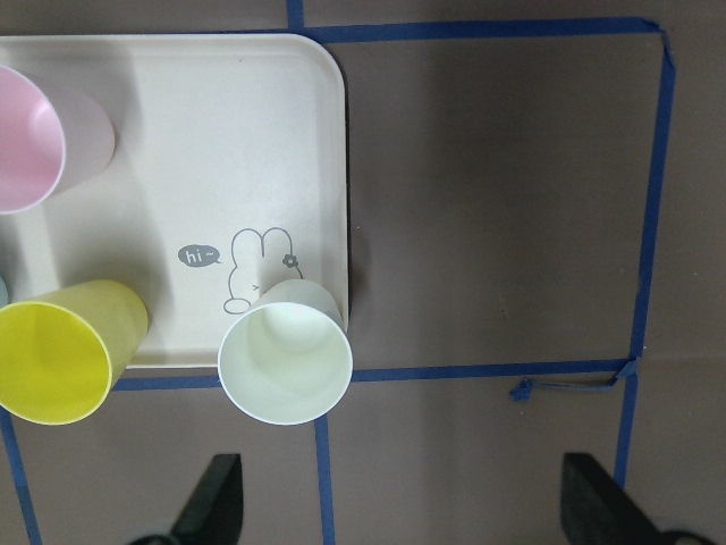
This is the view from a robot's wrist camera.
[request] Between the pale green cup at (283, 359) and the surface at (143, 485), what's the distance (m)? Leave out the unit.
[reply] 0.166
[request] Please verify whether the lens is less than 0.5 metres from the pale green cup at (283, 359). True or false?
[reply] True.
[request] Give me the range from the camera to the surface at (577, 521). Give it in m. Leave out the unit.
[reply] 0.135
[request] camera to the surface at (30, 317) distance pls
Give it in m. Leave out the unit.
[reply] 0.319
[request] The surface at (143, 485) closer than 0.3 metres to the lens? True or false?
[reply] False.
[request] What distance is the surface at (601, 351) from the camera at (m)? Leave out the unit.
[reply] 0.395
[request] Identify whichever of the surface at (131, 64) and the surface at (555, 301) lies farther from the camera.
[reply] surface at (555, 301)
